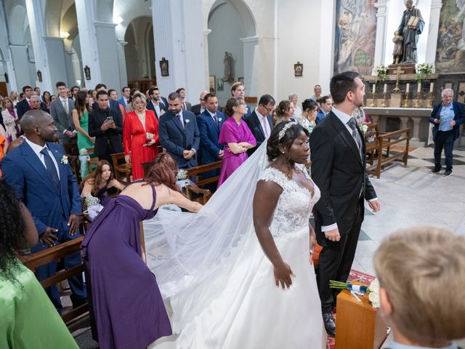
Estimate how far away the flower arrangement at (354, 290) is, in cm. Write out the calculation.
Endpoints: (329, 286), (379, 284)
Physical span ≈ 34.7 cm
Span in the image = √((379 − 329)² + (286 − 284)²) = 50 px
Focal length ≈ 360 px
Distance from the camera = focal length × physical span ÷ span in the image = 360 × 34.7 ÷ 50 = 249.8 cm
